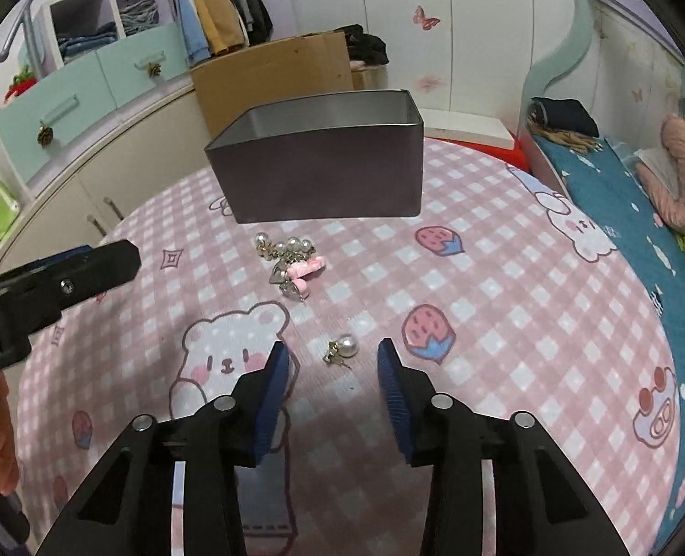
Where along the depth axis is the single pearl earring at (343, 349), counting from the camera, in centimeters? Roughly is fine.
13 centimeters
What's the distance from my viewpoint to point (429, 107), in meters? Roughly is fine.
1.21 meters
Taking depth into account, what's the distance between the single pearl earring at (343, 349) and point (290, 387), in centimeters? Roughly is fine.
3 centimeters
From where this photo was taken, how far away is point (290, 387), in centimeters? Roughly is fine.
13 centimeters
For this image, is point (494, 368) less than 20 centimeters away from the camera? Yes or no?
yes
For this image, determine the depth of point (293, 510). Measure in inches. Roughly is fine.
3 inches
